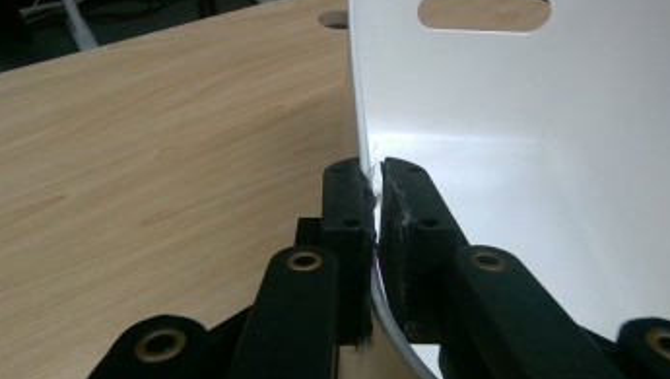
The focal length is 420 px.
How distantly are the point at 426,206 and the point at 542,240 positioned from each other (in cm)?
21.2

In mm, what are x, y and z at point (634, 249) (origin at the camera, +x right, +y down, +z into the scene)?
(177, 36, 249)

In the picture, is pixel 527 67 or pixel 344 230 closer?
pixel 344 230

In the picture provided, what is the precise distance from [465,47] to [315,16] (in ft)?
0.822

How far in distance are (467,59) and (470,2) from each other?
28.6 cm

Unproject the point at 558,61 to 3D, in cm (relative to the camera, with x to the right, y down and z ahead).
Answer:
(15.3, -8.8, 28.6)

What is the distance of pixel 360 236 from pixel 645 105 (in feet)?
0.850

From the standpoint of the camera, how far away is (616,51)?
0.265m

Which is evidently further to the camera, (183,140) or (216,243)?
(183,140)

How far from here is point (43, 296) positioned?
0.768ft

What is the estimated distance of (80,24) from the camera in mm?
1602

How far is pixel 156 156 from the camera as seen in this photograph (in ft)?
1.035

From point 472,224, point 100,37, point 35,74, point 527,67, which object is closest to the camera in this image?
point 472,224

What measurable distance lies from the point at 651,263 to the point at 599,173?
6.6 centimetres

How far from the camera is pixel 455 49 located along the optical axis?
0.283 meters

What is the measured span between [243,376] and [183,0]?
7.089 feet

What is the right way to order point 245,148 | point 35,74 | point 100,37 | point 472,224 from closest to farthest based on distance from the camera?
point 472,224, point 245,148, point 35,74, point 100,37

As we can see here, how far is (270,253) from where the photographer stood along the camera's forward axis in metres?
0.257

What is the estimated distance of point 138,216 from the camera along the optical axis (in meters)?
0.275

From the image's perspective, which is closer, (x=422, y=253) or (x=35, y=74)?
(x=422, y=253)

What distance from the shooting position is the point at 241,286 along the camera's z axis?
0.241m

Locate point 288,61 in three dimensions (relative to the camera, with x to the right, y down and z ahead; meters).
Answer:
(-0.046, -0.127, 0.414)

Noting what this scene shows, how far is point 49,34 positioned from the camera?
1.692 meters
